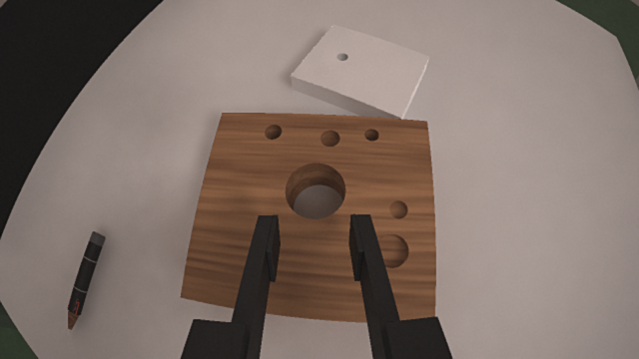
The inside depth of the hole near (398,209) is 0.2 inches.
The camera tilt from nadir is 24 deg.
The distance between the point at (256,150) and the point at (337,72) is 4.0 inches.
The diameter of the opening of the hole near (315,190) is 1.4 inches.
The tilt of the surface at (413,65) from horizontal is 0 deg.
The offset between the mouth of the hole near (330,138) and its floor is 0.3 inches.
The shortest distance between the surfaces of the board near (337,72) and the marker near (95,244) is 8.3 inches.
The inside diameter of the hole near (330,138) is 0.5 inches.
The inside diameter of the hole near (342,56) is 0.4 inches.
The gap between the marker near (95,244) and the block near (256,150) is 4.1 inches.
